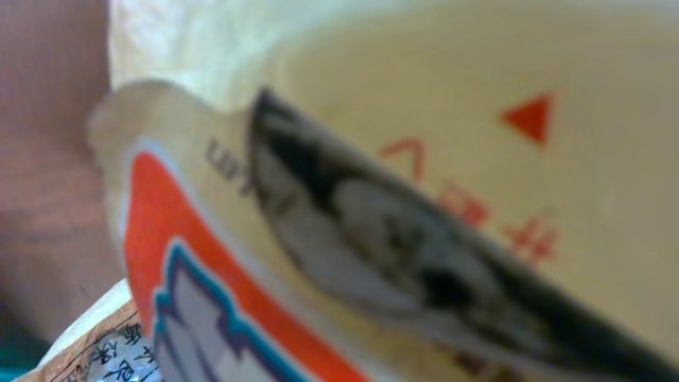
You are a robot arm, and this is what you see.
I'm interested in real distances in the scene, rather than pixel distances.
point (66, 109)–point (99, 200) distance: 6.6cm.
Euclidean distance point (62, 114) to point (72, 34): 5.9cm.
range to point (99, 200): 23.3cm.
